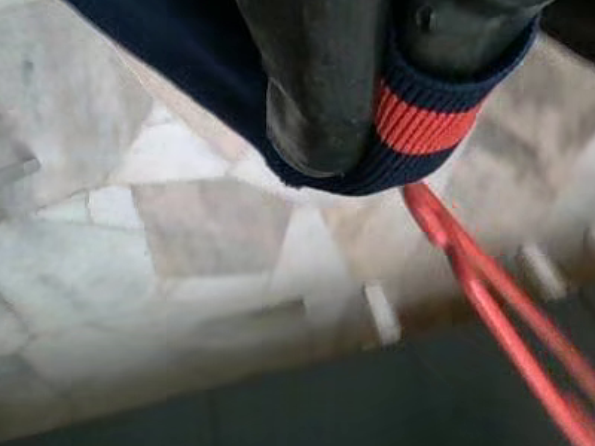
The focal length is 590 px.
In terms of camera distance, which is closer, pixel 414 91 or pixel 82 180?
pixel 414 91

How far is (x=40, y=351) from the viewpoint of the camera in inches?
48.98

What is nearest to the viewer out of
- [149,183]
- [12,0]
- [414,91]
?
[414,91]

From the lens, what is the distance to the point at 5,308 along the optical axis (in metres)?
1.14

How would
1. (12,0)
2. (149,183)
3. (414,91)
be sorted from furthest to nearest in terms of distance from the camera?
(149,183), (12,0), (414,91)

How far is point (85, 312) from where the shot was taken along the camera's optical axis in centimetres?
119.5

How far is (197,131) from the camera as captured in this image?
0.97 meters

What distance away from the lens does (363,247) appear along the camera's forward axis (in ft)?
4.13

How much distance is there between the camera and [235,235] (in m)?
1.14

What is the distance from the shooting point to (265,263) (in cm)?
121.7

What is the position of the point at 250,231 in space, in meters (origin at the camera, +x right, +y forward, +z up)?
(-0.088, 1.143, -0.014)

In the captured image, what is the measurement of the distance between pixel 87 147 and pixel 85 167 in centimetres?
3.7

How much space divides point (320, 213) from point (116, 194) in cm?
37.2

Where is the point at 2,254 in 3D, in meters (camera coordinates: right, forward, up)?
(-0.496, 1.054, -0.052)

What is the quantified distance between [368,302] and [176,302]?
41.1 centimetres

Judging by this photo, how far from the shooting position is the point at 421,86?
0.233 ft

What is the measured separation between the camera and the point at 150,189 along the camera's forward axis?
102.4 cm

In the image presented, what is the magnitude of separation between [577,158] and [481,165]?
243 millimetres

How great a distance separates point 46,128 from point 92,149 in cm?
7.1

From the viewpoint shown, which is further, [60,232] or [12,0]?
[60,232]

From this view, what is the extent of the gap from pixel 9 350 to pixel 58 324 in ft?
0.36

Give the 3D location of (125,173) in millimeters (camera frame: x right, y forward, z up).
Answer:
(-278, 992, 82)

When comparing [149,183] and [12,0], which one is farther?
[149,183]
